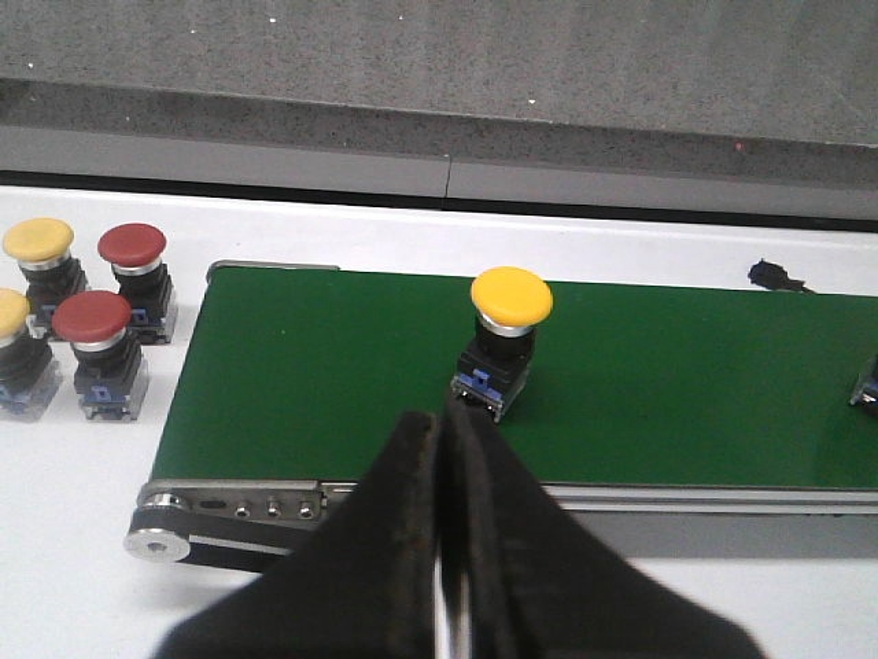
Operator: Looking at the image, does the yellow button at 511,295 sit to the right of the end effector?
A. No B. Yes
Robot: B.
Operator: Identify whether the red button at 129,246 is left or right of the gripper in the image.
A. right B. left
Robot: B.
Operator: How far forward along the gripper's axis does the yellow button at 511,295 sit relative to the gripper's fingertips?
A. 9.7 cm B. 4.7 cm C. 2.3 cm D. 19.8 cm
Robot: D.
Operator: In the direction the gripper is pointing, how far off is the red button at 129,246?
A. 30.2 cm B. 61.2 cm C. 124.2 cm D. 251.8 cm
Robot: A.
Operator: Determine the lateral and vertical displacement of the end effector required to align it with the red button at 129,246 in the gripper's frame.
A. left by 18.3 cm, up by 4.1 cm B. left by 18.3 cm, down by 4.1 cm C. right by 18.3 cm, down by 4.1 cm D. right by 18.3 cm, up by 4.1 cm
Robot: B.
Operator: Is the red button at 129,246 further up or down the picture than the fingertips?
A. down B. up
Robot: B.
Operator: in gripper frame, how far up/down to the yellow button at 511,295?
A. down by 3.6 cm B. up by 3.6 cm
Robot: A.
